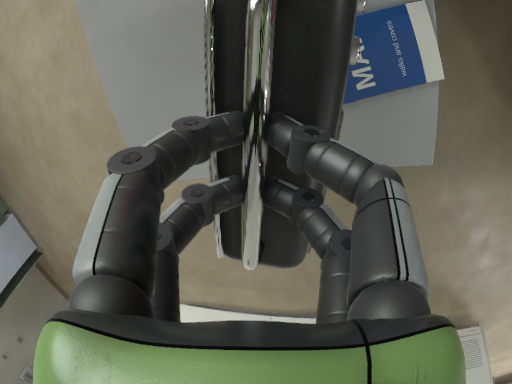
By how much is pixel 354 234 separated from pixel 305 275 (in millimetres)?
1309

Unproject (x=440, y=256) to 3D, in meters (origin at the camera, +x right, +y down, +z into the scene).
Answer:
(0.883, 0.309, 1.015)

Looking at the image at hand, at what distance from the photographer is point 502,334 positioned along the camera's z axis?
1.365m

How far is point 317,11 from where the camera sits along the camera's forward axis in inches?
4.03

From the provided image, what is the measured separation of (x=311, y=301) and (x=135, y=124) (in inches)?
53.88

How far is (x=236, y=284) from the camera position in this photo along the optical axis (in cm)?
148.1

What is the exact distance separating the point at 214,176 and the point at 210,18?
95mm

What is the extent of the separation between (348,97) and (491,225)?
1112 millimetres

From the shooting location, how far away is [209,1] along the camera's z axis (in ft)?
0.337

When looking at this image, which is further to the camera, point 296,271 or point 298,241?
point 296,271

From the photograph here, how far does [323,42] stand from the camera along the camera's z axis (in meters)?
0.112

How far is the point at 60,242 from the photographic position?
1.893 meters

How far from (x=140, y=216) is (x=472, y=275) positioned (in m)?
1.622

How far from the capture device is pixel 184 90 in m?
0.374

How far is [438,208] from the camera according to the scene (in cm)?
87.7

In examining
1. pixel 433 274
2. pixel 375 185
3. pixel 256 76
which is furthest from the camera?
pixel 433 274

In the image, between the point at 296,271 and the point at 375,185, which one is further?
the point at 296,271

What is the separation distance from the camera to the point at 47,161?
126.9 cm

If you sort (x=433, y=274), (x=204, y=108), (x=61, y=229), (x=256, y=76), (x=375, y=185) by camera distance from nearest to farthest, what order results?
(x=375, y=185) → (x=256, y=76) → (x=204, y=108) → (x=433, y=274) → (x=61, y=229)

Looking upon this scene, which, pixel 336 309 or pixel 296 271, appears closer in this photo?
pixel 336 309

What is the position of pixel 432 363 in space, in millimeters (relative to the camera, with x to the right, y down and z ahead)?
(26, 25, 27)

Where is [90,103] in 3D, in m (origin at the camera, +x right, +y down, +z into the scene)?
(-0.731, -0.391, 0.954)

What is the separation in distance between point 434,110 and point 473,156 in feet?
2.216
